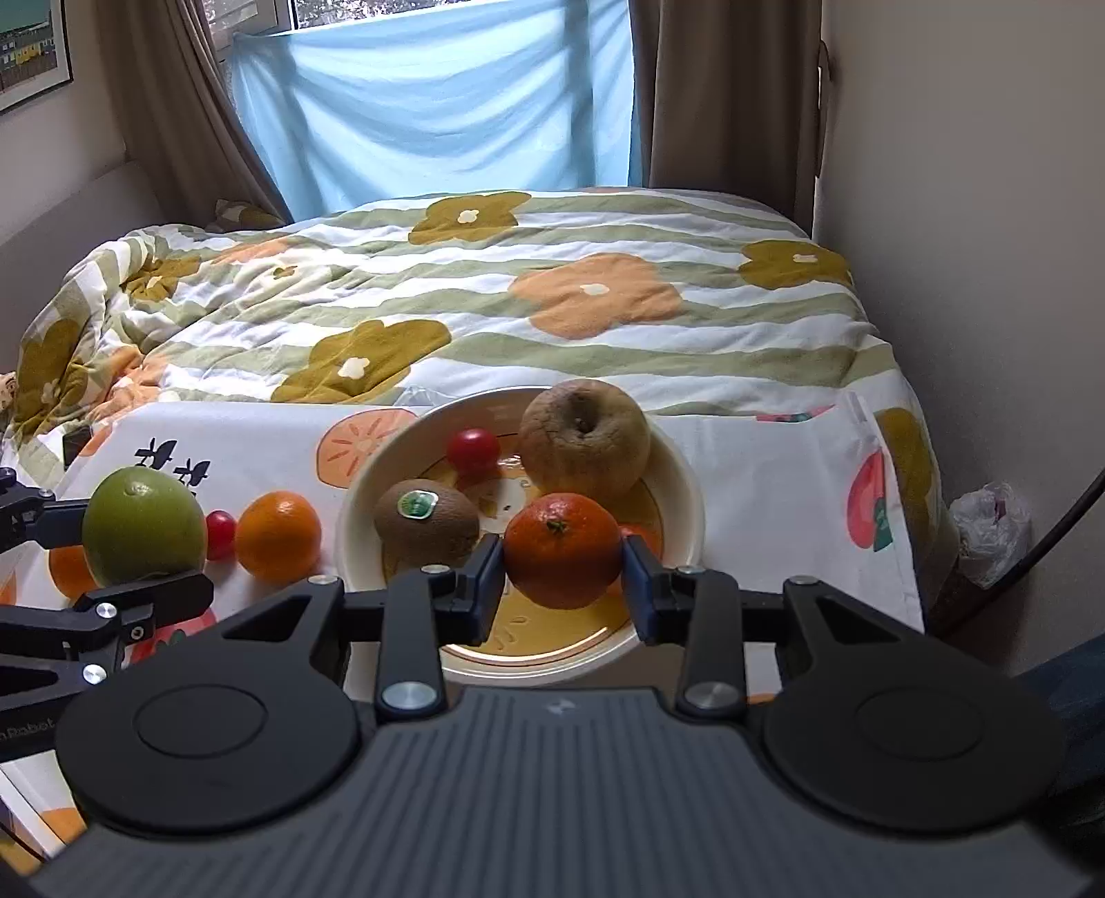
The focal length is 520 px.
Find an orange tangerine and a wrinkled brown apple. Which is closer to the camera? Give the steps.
Orange tangerine: pixel (563, 550), depth ~ 12.5 cm
Wrinkled brown apple: pixel (584, 439), depth ~ 26.6 cm
Depths: 12.5 < 26.6
Answer: orange tangerine
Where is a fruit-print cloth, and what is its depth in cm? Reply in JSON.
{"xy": [760, 443], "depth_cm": 33.6}
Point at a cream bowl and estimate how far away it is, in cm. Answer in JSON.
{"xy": [681, 484], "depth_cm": 27.9}
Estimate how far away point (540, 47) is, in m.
1.19
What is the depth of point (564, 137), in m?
1.38
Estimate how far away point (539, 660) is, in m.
0.23
